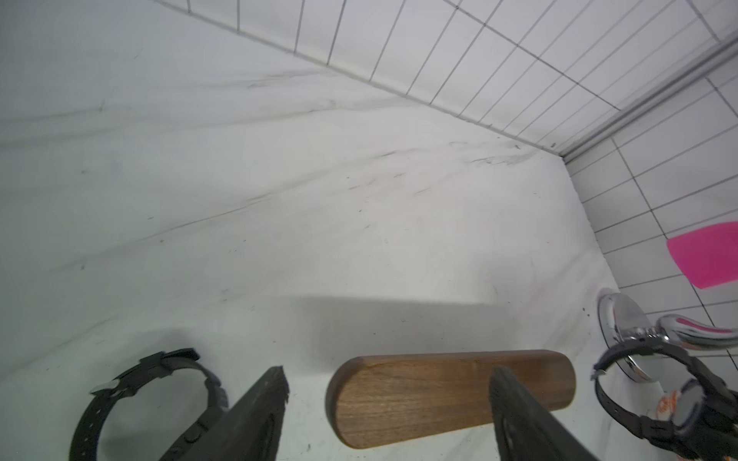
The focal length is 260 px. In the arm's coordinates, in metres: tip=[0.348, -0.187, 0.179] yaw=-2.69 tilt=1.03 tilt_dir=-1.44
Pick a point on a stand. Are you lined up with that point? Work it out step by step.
Stand: pixel (451, 395)
Going straight down, the gripper lands at: (292, 377)
Error right in the image ≈ 0.100 m
Error up in the image ≈ -0.011 m
Image right, in the arm's axes = (cos(yaw), sin(yaw)) = (cos(-2.69), sin(-2.69)) = (-0.900, -0.436)
Image up, in the arm's axes = (-sin(yaw), cos(yaw)) = (0.436, -0.900)
Move = error right × image right + error up × image up = 0.100 × (-0.900, -0.436) + (-0.011) × (0.436, -0.900) = (-0.095, -0.034) m
New position = tip + move = (0.348, -0.187) + (-0.095, -0.034) = (0.253, -0.221) m
Length of the move = √((-0.095)² + (-0.034)²) = 0.101 m
Lined up (within 0.02 m)? 0.101 ≥ 0.02, so no
